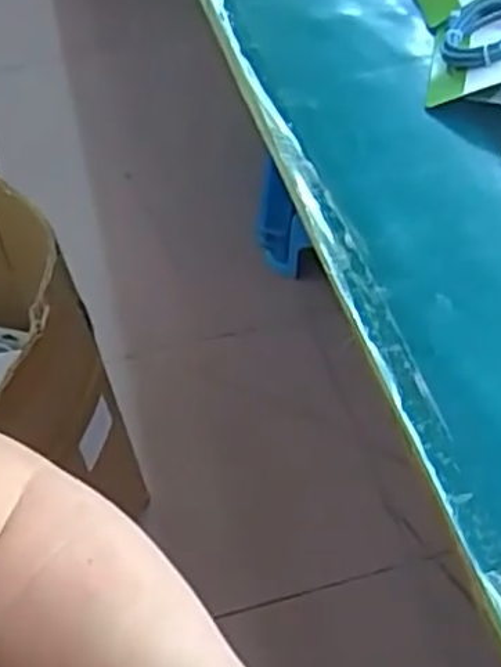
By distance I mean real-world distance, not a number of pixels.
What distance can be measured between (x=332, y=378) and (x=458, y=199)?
76.7 centimetres

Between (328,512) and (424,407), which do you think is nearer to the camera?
(424,407)

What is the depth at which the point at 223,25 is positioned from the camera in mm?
734

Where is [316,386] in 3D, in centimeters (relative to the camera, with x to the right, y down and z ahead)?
(10.7, 8.7, 132.4)

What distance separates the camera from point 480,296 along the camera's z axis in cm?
50.4

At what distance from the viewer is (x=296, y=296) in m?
1.739

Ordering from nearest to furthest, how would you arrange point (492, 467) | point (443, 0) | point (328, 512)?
point (492, 467) → point (443, 0) → point (328, 512)

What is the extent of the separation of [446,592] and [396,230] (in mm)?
716

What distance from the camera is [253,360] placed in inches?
54.37

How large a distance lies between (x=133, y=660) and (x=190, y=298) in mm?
1728

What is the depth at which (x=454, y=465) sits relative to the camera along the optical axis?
42.3 cm

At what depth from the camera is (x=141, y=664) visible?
277 mm

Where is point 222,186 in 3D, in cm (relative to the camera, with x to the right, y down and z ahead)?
(-6.2, -32.2, 183.0)

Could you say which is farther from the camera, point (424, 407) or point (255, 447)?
point (255, 447)

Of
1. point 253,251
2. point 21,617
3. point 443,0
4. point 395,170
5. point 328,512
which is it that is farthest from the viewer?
point 253,251

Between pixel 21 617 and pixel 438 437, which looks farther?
pixel 438 437

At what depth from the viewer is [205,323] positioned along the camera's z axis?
198.5cm

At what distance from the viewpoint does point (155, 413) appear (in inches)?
56.04

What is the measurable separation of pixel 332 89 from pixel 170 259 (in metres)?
1.351

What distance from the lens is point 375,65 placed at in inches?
26.84

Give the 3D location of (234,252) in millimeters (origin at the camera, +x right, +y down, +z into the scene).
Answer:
(-35, -179, 1846)

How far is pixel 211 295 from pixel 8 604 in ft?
5.401

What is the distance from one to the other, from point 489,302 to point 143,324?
1681 millimetres
